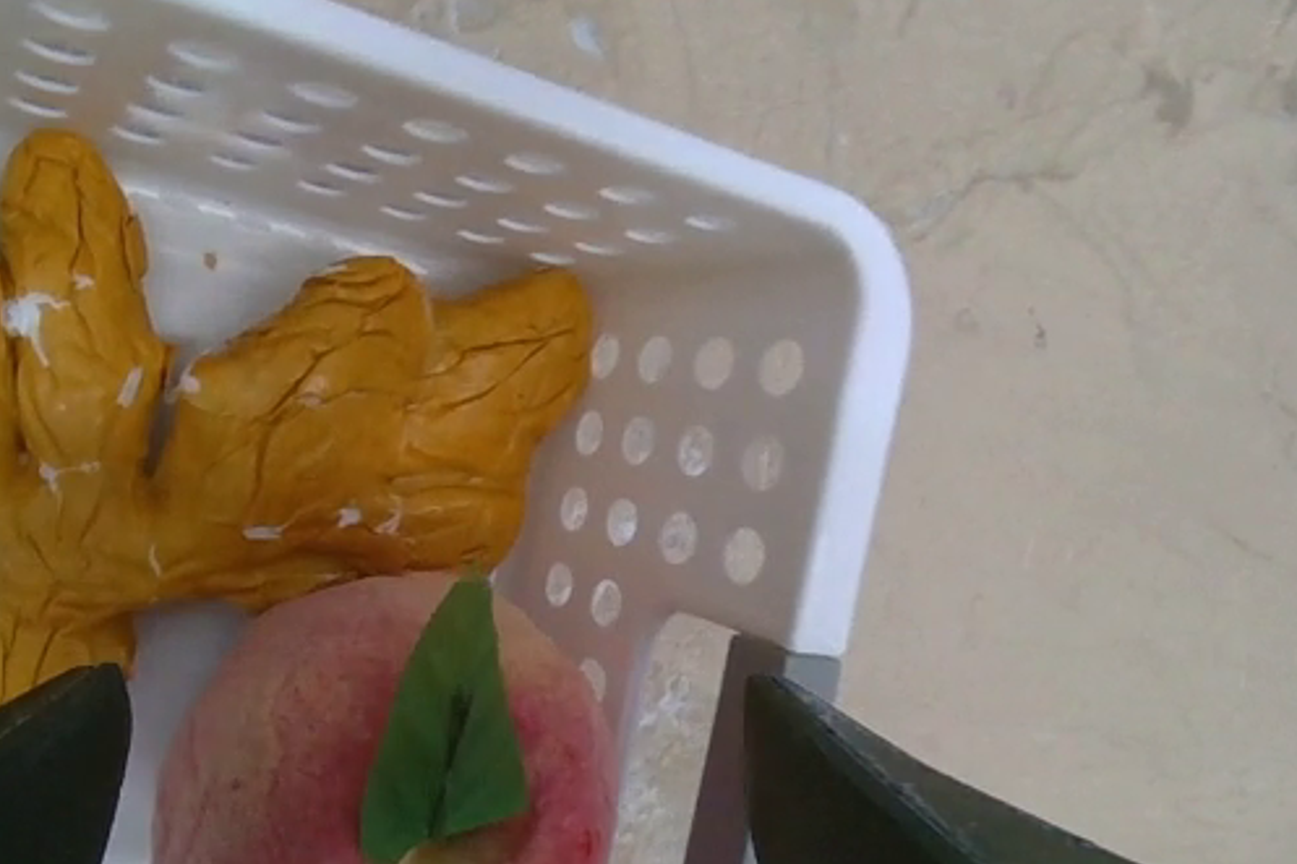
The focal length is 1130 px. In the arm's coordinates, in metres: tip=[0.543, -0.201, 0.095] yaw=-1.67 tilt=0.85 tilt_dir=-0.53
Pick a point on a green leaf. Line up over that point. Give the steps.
Green leaf: at (384, 805)
Where the gripper would land: (431, 694)
Gap right in the image ≈ -0.006 m
Gap up in the image ≈ -0.015 m
Image right, in the arm's axes = (cos(yaw), sin(yaw)) = (cos(-1.67), sin(-1.67)) = (-0.099, -0.995)
Image up, in the arm's axes = (-sin(yaw), cos(yaw)) = (0.995, -0.099)
Move = gap right × image right + gap up × image up = -0.006 × (-0.099, -0.995) + (-0.015) × (0.995, -0.099) = (-0.014, 0.007) m
New position = tip + move = (0.543, -0.201) + (-0.014, 0.007) = (0.529, -0.194) m
Distance to move = √((-0.014)² + 0.007²) = 0.016 m
Already lined up (within 0.02 m)? 0.016 < 0.02, so yes
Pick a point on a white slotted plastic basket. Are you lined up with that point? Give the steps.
White slotted plastic basket: at (828, 400)
Where the gripper would land: (431, 694)
Gap right in the image ≈ 0.059 m
Gap up in the image ≈ 0.039 m
Image right, in the arm's axes = (cos(yaw), sin(yaw)) = (cos(-1.67), sin(-1.67)) = (-0.099, -0.995)
Image up, in the arm's axes = (-sin(yaw), cos(yaw)) = (0.995, -0.099)
Move = gap right × image right + gap up × image up = 0.059 × (-0.099, -0.995) + 0.039 × (0.995, -0.099) = (0.033, -0.063) m
New position = tip + move = (0.543, -0.201) + (0.033, -0.063) = (0.576, -0.264) m
Distance to move = √(0.033² + (-0.063)²) = 0.071 m
Lined up (within 0.02 m)? 0.071 ≥ 0.02, so no
